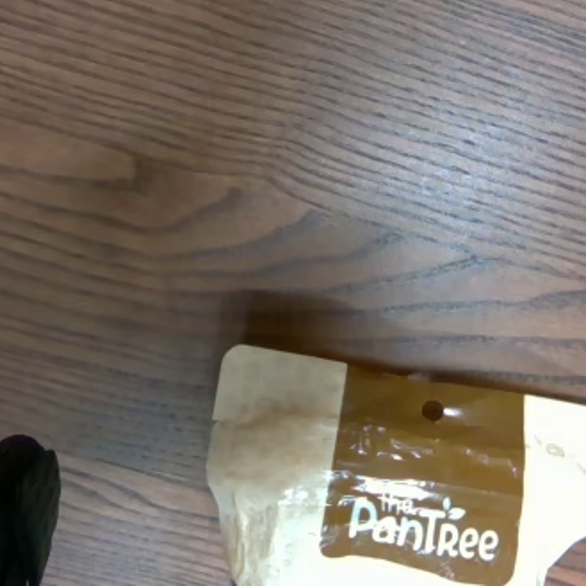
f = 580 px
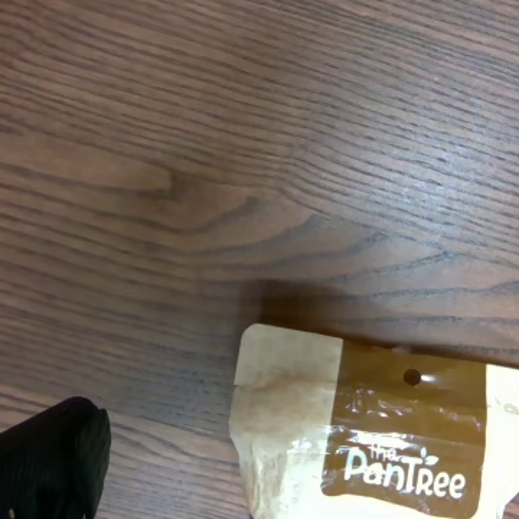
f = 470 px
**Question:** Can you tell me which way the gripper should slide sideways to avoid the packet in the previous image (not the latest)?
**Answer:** Left.

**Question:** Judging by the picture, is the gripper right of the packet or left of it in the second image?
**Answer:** Left.

